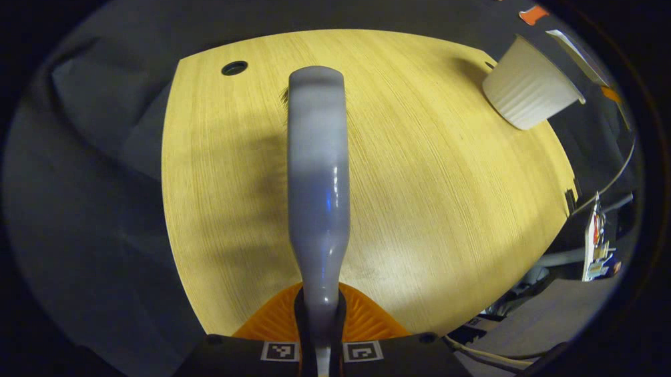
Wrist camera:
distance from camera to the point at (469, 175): 267 mm.
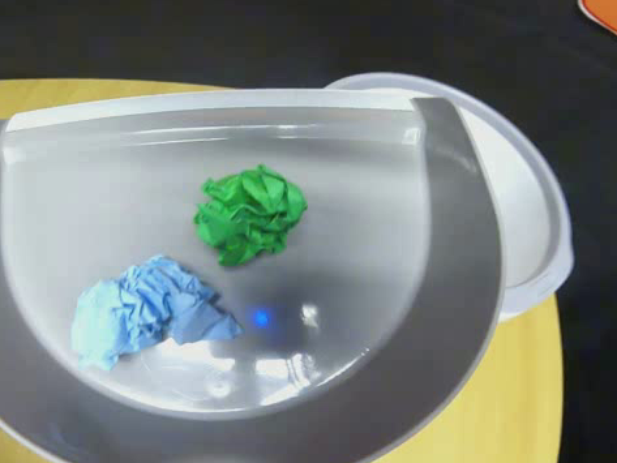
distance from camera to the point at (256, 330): 140 mm.
